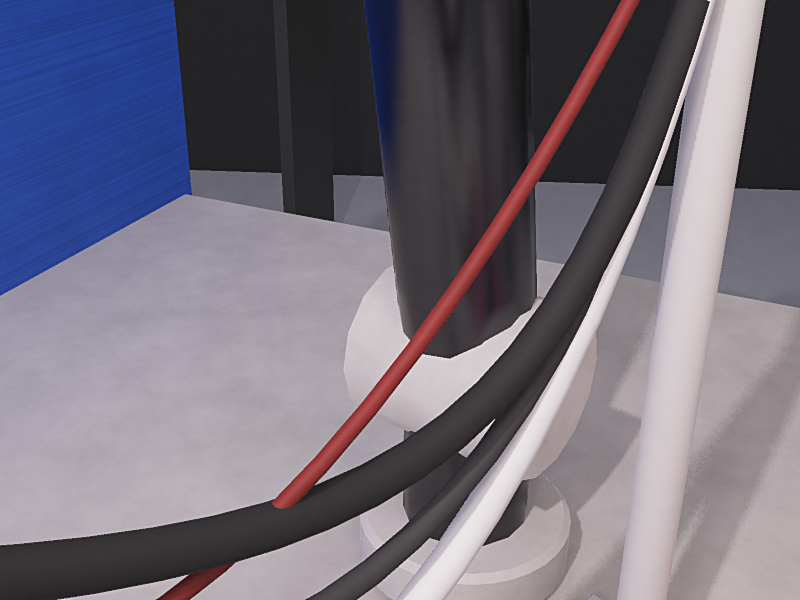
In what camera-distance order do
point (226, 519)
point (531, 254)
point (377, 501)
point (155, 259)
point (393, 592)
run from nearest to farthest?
point (226, 519) < point (377, 501) < point (531, 254) < point (393, 592) < point (155, 259)

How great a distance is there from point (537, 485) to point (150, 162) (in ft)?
2.088

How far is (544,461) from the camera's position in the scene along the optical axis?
0.539m

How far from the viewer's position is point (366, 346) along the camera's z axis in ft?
1.748

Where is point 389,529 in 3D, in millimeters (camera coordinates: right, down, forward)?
(-6, 131, 574)

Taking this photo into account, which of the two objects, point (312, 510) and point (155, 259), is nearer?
point (312, 510)

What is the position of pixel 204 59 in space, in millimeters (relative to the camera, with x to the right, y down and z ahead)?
(-652, -802, 3356)

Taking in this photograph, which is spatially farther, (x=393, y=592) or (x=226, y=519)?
(x=393, y=592)

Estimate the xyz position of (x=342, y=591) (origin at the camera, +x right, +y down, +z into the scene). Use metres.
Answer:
(-0.016, 0.083, 0.287)

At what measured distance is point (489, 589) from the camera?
0.543 meters

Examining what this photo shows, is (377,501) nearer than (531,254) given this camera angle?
Yes

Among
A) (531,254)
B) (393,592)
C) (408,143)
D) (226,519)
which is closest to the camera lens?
(226,519)

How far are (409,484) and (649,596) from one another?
0.662 ft

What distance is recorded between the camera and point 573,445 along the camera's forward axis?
0.709 m

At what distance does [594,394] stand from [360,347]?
29.3cm

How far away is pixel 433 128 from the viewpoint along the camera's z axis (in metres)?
0.434

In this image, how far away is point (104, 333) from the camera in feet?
2.792

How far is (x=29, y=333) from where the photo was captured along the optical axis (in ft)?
2.790

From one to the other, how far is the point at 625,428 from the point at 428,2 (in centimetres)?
41.7

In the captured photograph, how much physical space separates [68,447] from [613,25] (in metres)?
0.538

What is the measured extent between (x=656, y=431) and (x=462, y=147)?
145 mm

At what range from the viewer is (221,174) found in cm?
350.0

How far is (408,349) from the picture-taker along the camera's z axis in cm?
27.5
